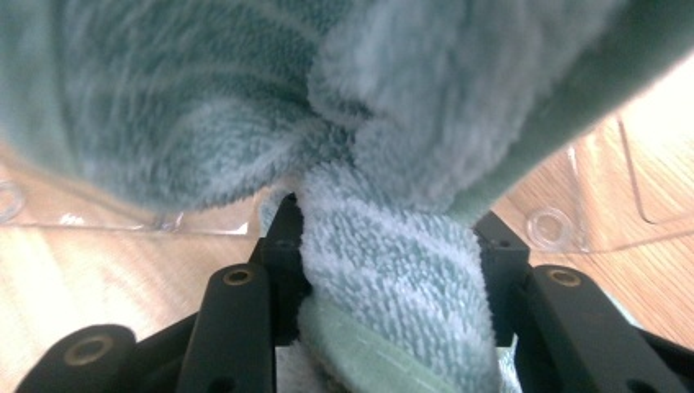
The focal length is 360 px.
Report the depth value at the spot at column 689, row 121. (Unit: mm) Approx. 147 mm
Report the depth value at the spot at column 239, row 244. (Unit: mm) Approx. 129 mm
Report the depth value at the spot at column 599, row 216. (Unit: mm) Approx. 134 mm
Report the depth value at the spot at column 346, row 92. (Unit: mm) Approx. 68 mm
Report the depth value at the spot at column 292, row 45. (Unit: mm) Approx. 66 mm
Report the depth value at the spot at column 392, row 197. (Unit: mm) Approx. 71 mm
